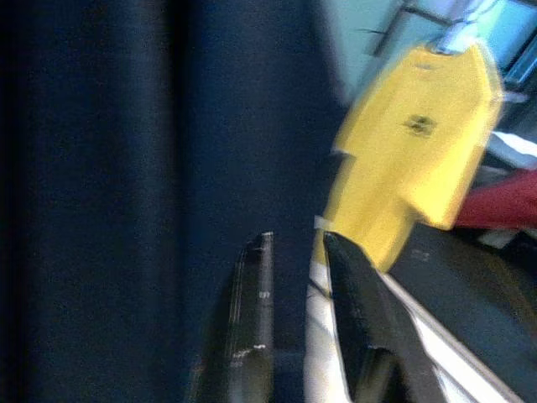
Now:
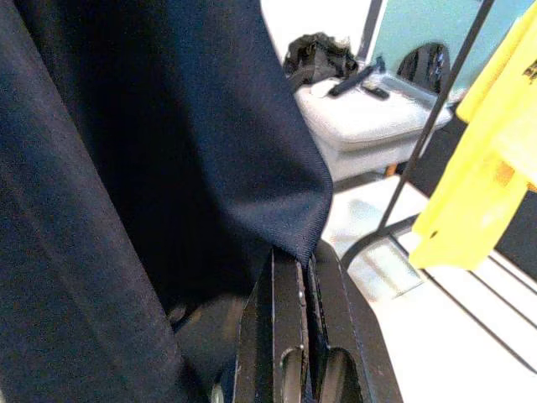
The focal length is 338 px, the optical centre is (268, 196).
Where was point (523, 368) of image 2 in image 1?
hidden
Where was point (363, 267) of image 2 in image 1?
hidden
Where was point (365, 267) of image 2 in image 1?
hidden
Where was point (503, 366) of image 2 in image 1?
hidden
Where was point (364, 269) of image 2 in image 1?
hidden
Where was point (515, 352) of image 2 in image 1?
hidden
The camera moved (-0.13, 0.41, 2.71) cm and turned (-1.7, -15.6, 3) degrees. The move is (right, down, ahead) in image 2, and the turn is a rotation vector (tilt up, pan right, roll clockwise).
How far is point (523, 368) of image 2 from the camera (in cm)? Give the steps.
In image 1: hidden, so can't triangulate
Depth by eye ~ 79.5 cm
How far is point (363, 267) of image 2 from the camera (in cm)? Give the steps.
In image 1: hidden, so can't triangulate
Depth by eye ~ 97.2 cm
